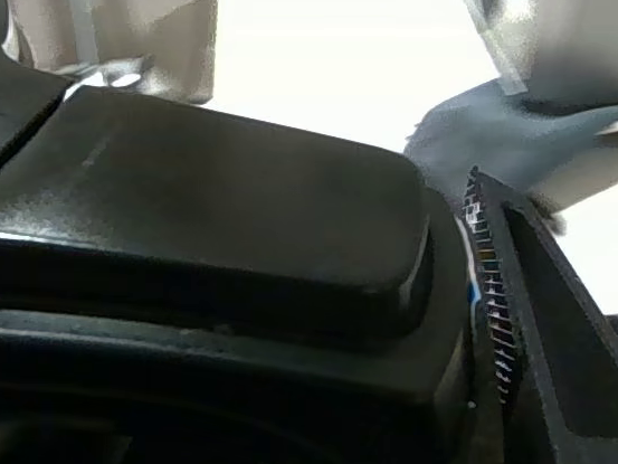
**I'd like the distance from the camera to the spot at (543, 151).**
19 inches.

**What's farther from the viewpoint: the spot at (349, 58) or the spot at (163, 9)?**
The spot at (163, 9).

**does the spot at (491, 79) sit further than 32 inches away from the lens
(yes/no)**
No.

**Would you say the spot at (495, 32) is behind the spot at (591, 249), depth-wise, from the camera's view? (yes/no)**
Yes.

**Quick sanity check: the spot at (552, 78) more than 40 inches out from the camera? (yes/no)**
No.

**Distance, the spot at (591, 249) to the spot at (495, 32)?**
8 inches.

